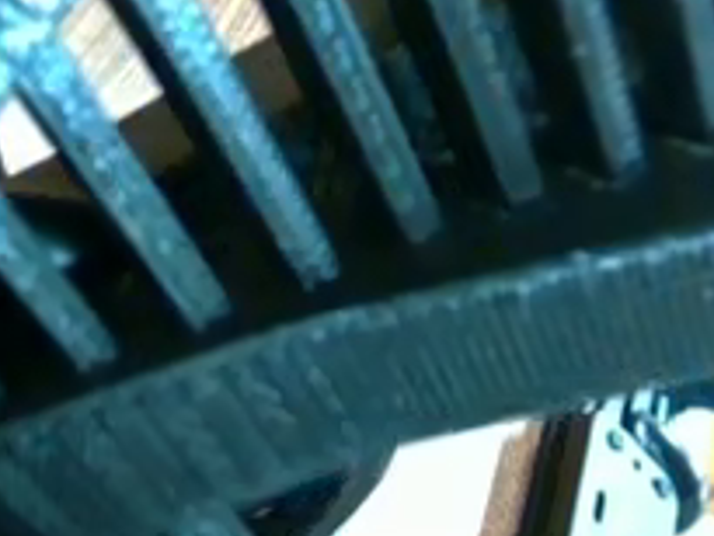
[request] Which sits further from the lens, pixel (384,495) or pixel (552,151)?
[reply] pixel (384,495)
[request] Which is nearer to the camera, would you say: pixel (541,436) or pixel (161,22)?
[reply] pixel (161,22)
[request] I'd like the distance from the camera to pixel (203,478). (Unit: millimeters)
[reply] 49
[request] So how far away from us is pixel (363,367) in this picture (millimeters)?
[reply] 50
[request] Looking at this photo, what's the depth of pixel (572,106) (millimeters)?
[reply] 51
